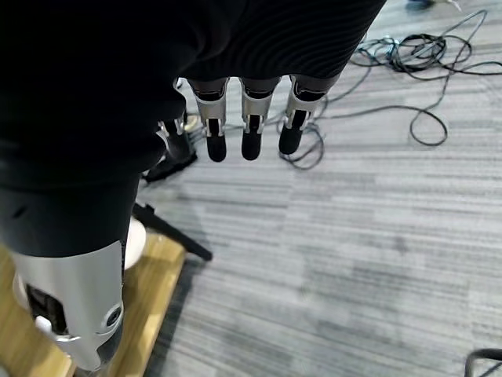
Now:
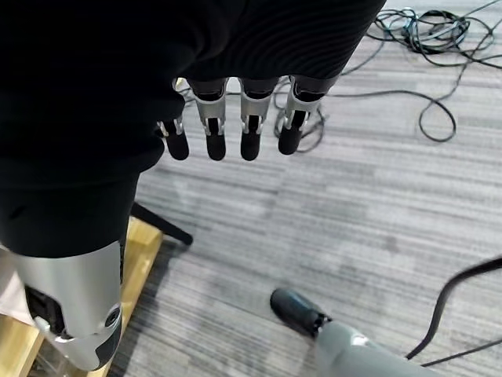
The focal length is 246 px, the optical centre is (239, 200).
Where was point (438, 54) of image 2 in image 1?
[421, 71]
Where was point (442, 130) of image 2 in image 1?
[435, 136]
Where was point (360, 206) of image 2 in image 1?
[365, 211]
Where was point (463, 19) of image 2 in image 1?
[441, 38]
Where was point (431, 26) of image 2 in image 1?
[413, 48]
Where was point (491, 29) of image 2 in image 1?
[468, 42]
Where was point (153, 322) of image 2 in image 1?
[180, 337]
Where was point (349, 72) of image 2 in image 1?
[342, 97]
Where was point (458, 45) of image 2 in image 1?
[439, 60]
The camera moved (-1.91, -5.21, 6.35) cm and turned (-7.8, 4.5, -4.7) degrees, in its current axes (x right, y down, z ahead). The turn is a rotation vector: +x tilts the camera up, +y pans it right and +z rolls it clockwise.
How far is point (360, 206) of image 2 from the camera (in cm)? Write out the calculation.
In image 1: (365, 211)
Lens distortion: small
Corrected for the turn = (365, 211) rotated by (7.8, -4.5, 4.7) degrees = (342, 187)
Shift in y = 187 - 206 = -19 px
Pixels from centre = 187 - 200 = -13 px
Depth = (focal length * move down - pixels from centre * move ahead) / shift = (246 * (-5.21) - (-13) * 6.35) / (-19) = (-1281.66 - (-82.55)) / (-19) = -1199.11 / (-19) = 63.1 cm
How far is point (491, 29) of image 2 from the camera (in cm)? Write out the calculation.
In image 1: (468, 42)
Lens distortion: too large to triangulate
Depth ≈ 71.9 cm
